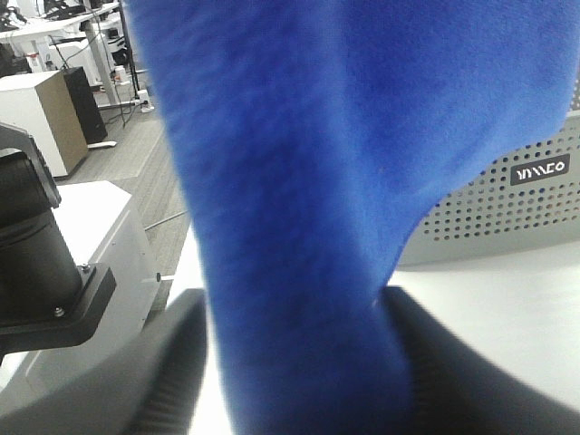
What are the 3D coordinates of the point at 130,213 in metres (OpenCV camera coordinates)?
(-0.493, 0.036, 1.410)

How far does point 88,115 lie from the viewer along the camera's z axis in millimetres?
3273

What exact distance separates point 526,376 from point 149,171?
2.58 m

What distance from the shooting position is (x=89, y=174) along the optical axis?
2809mm

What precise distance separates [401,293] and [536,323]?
1.174ft

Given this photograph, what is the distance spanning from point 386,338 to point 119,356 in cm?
5.2

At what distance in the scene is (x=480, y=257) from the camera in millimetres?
491

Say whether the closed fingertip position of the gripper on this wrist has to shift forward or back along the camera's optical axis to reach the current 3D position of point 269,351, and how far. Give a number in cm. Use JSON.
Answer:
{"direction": "back", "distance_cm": 3.2}

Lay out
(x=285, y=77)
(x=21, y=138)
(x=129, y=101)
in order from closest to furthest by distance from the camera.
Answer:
1. (x=285, y=77)
2. (x=21, y=138)
3. (x=129, y=101)

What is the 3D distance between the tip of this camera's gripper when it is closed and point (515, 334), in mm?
351

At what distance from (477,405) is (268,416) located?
41 mm

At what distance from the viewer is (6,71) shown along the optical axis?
10.408 ft

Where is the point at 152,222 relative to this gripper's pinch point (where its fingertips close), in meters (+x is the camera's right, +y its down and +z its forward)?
(-0.654, 0.066, 2.040)

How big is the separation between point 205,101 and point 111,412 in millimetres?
51

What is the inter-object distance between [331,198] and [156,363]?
0.04 meters

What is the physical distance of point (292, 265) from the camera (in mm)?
87

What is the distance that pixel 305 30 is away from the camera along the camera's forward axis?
0.264ft

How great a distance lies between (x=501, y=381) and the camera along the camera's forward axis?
75mm

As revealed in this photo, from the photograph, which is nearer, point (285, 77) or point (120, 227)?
point (285, 77)

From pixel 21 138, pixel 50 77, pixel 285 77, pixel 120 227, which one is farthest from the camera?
pixel 50 77

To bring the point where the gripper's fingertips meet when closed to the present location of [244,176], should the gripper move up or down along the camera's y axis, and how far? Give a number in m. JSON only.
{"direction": "up", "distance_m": 0.036}

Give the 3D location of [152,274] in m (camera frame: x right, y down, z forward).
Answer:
(-0.478, 0.251, 1.582)

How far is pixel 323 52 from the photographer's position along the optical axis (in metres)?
0.08

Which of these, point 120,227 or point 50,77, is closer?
point 120,227

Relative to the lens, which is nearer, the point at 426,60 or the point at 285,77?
the point at 285,77

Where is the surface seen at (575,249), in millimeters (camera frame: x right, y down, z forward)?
(300, 50, 482)

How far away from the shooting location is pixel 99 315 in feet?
1.56
